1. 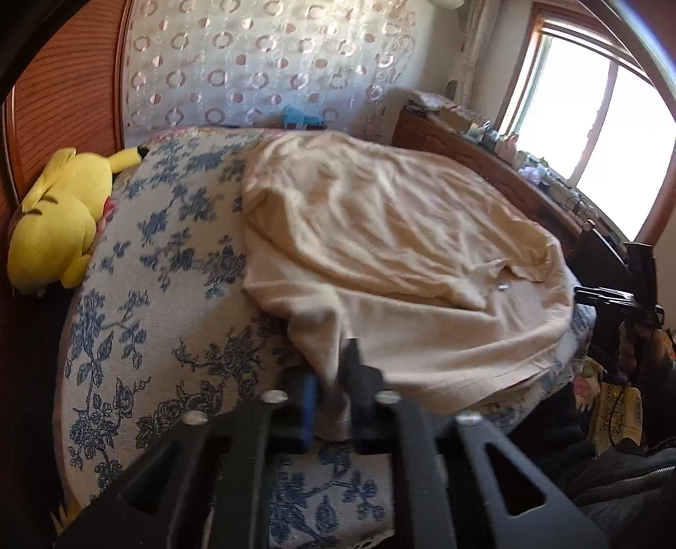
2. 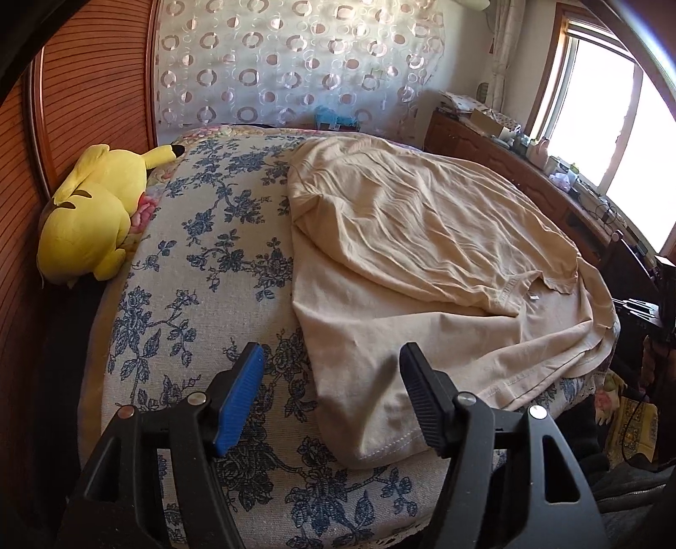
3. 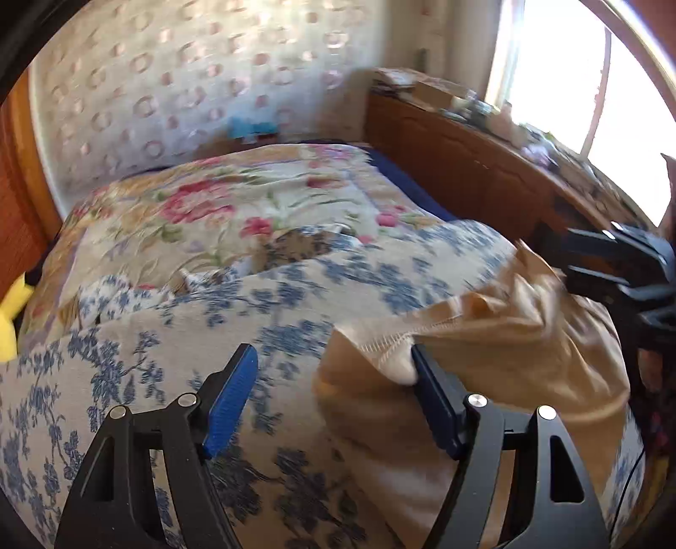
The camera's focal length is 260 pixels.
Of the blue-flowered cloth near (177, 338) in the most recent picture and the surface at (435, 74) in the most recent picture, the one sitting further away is the surface at (435, 74) in the most recent picture.
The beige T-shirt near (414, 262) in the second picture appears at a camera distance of 194 mm.
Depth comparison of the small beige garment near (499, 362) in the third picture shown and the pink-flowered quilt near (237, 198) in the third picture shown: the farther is the pink-flowered quilt.
